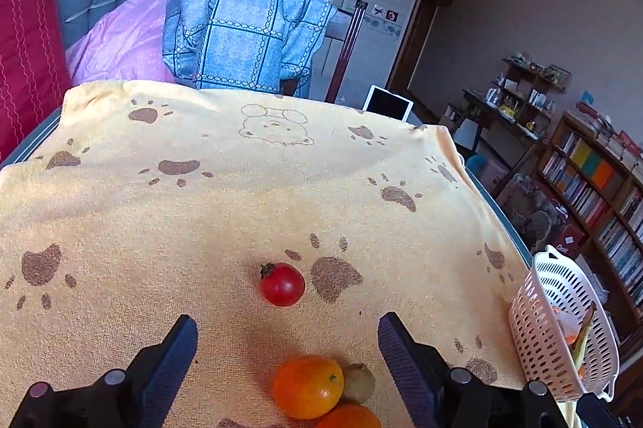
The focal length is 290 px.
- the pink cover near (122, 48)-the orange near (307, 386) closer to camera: The orange.
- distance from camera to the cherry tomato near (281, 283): 18.5 centimeters.
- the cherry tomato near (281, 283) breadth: 3.0 centimeters.
